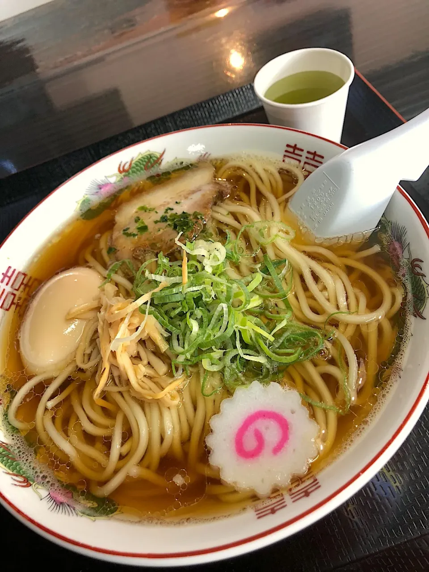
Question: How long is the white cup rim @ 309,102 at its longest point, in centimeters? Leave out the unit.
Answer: 6.2

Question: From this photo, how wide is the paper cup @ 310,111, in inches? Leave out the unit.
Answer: 2.4

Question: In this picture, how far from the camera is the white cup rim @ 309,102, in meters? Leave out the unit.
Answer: 0.373

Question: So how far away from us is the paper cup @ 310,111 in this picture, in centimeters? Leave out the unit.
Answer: 35.5

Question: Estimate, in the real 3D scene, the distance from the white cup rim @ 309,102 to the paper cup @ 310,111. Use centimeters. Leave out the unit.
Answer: 2.2

